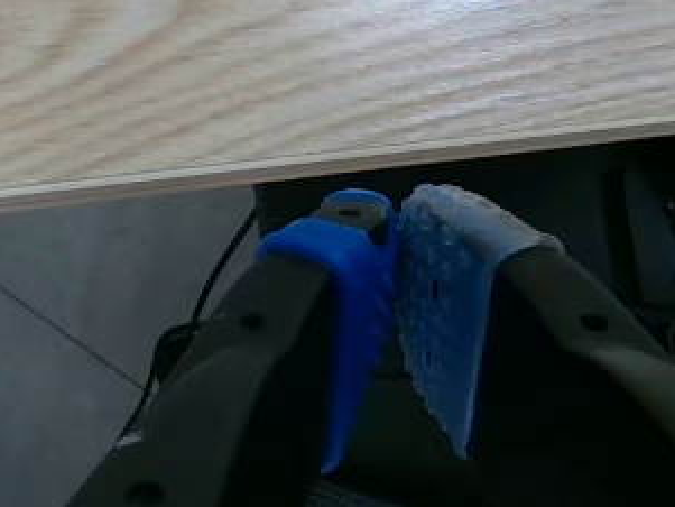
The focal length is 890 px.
* **the point at (140, 353) depth (from camera):** 84.7 cm
* **the point at (252, 54) distance from viewpoint:** 14.1 cm
* **nearest pick (the point at (631, 229), the point at (144, 241)):** the point at (631, 229)
* **the point at (227, 335) observed depth:** 9.2 cm
* **deeper object, the point at (344, 281) vs the point at (79, 25):** the point at (79, 25)
* **the point at (227, 335) ↔ the point at (144, 241) distance:** 78.4 cm
* **the point at (631, 229) distance from the point at (140, 353):** 57.0 cm
